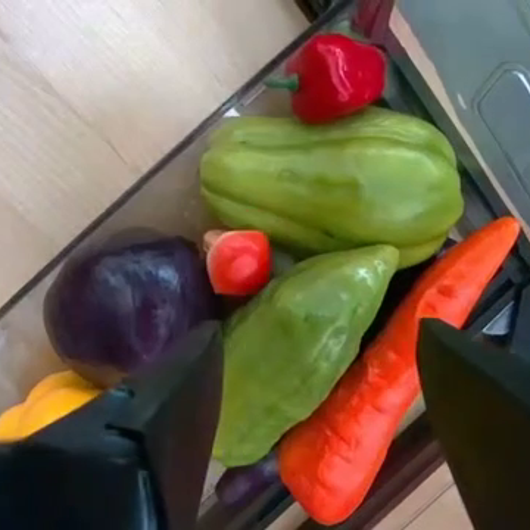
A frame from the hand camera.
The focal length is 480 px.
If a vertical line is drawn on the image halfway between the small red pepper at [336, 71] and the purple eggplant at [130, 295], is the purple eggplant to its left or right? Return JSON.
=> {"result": "left"}
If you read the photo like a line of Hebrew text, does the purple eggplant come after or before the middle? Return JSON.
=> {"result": "after"}
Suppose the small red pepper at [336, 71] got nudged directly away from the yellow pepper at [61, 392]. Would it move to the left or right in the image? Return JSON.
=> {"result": "right"}
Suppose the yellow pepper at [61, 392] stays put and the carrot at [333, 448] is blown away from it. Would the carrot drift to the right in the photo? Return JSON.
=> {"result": "yes"}
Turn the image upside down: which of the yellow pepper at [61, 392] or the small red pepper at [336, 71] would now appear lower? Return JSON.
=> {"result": "the small red pepper"}
